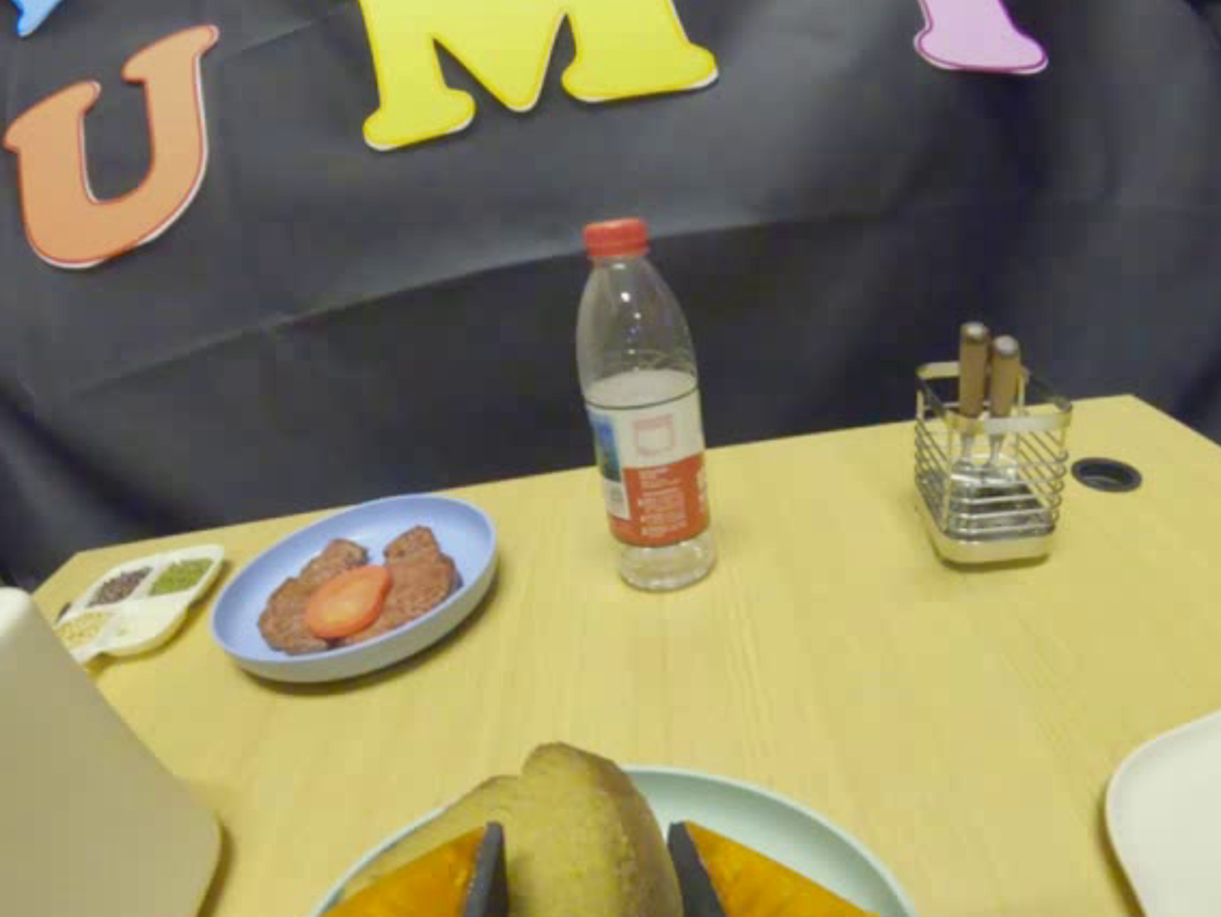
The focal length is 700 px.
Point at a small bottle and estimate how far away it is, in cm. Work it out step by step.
Pixel: (641, 393)
Opposite edges: (586, 412), (697, 396)
Apparent span = sqrt((697 - 586)**2 + (412 - 396)**2) = 112 px
Physical span ~ 6.0 cm
Distance from the camera = focal length * physical span / apparent span = 700 * 6.0 / 112 = 37.5 cm
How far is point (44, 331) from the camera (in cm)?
61.6
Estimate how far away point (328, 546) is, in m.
0.507
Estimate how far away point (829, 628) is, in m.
0.350
